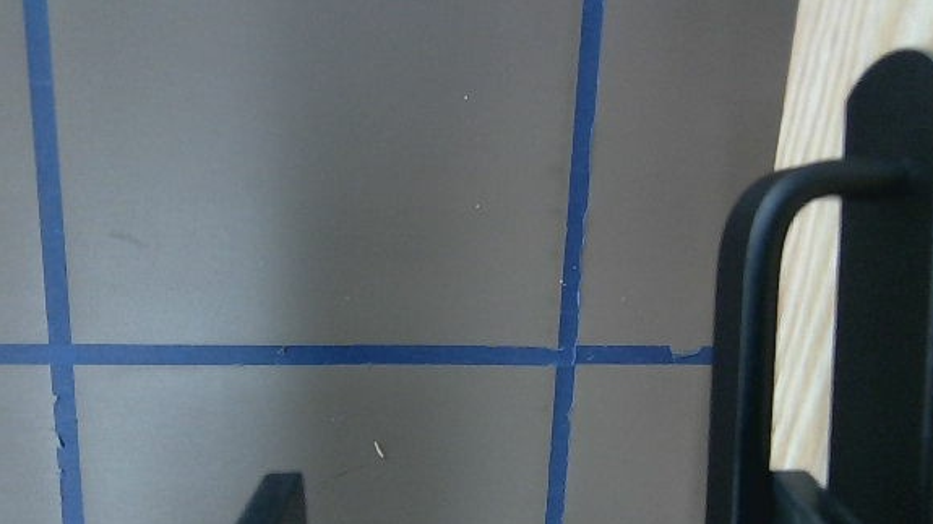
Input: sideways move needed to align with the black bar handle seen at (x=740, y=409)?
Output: right 3.6 cm
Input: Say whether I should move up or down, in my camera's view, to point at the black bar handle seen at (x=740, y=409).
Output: up
